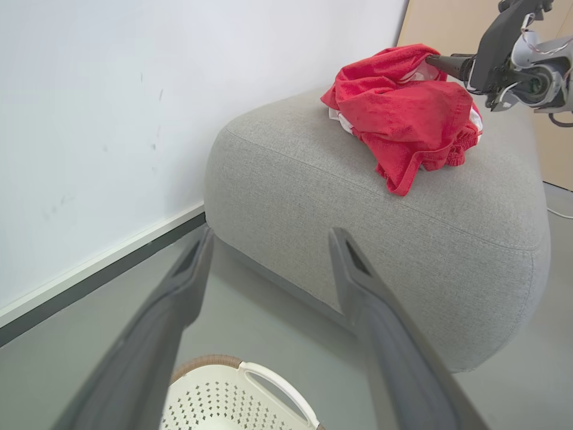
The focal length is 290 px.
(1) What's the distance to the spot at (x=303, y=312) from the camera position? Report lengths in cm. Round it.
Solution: 58 cm
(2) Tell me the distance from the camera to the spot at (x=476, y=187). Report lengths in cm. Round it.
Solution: 39 cm
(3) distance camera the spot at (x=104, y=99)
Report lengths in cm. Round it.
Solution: 43 cm
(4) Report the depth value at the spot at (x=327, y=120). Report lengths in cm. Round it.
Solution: 50 cm
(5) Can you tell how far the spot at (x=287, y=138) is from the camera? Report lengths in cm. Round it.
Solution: 46 cm
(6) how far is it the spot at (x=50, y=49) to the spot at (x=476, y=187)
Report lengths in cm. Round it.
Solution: 59 cm
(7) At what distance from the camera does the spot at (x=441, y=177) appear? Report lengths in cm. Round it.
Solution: 40 cm
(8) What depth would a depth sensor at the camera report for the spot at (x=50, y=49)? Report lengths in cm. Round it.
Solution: 35 cm
